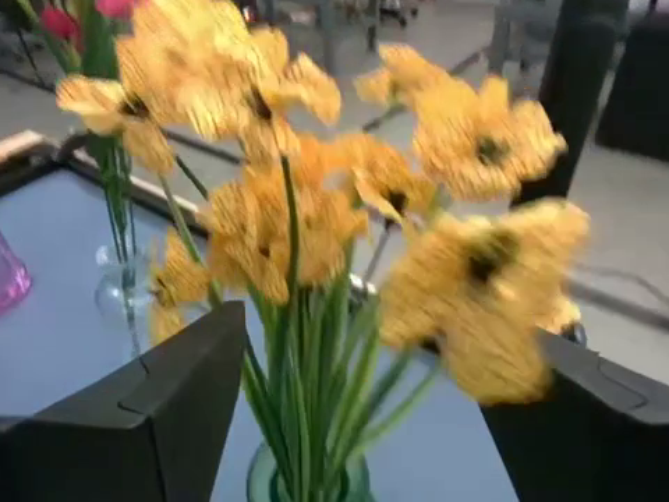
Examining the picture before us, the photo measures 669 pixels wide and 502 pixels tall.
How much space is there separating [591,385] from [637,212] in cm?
225.1

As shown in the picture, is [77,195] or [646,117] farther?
[646,117]

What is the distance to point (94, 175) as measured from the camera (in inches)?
24.90

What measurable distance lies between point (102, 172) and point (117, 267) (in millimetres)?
68

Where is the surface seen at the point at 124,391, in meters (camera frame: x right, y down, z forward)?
(-0.029, 0.020, 0.063)

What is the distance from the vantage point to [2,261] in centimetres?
44.1

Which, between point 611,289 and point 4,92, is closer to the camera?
point 611,289

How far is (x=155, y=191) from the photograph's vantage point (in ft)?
1.93

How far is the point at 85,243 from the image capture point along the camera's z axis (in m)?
0.53

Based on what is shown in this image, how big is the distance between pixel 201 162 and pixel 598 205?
6.491 feet

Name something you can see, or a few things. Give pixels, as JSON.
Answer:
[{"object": "yellow stems", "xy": [324, 377]}]

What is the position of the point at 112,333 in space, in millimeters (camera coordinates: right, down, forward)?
(-210, 78, 423)

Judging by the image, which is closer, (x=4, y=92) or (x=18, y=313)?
(x=18, y=313)

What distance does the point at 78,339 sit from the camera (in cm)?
42.0

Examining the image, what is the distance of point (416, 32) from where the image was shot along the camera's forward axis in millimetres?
3990

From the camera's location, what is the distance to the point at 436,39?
3816 millimetres

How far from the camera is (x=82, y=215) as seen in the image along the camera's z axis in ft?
1.90

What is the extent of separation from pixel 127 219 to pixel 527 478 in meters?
0.28
